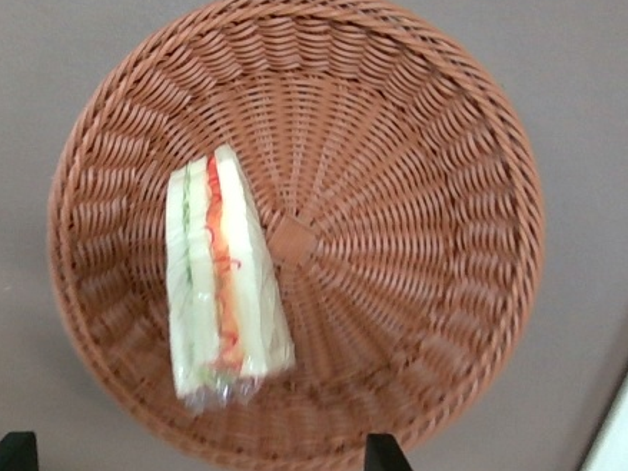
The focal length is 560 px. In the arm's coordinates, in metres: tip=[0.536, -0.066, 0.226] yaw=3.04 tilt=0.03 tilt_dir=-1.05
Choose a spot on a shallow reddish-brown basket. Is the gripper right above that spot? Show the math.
Shallow reddish-brown basket: at (401, 128)
Where the gripper would land: (225, 339)
Error right in the image ≈ 0.108 m
Error up in the image ≈ 0.110 m
Image right, in the arm's axes = (cos(yaw), sin(yaw)) = (cos(3.04), sin(3.04)) = (-0.995, 0.101)
Image up, in the arm's axes = (-sin(yaw), cos(yaw)) = (-0.101, -0.995)
Move = error right × image right + error up × image up = 0.108 × (-0.995, 0.101) + 0.110 × (-0.101, -0.995) = (-0.119, -0.099) m
Goal = tip + move = (0.536, -0.066) + (-0.119, -0.099) = (0.417, -0.165) m
Length of the move = √((-0.119)² + (-0.099)²) = 0.155 m
Lined up (within 0.02 m)? 0.155 ≥ 0.02, so no
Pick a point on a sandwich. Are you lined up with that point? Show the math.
Sandwich: at (219, 278)
Where the gripper would land: (225, 339)
Error right in the image ≈ -0.004 m
Error up in the image ≈ 0.028 m
Image right, in the arm's axes = (cos(yaw), sin(yaw)) = (cos(3.04), sin(3.04)) = (-0.995, 0.101)
Image up, in the arm's axes = (-sin(yaw), cos(yaw)) = (-0.101, -0.995)
Move = error right × image right + error up × image up = -0.004 × (-0.995, 0.101) + 0.028 × (-0.101, -0.995) = (0.001, -0.028) m
Goal = tip + move = (0.536, -0.066) + (0.001, -0.028) = (0.537, -0.094) m
Length of the move = √(0.001² + (-0.028)²) = 0.028 m
Lined up (within 0.02 m)? 0.028 ≥ 0.02, so no
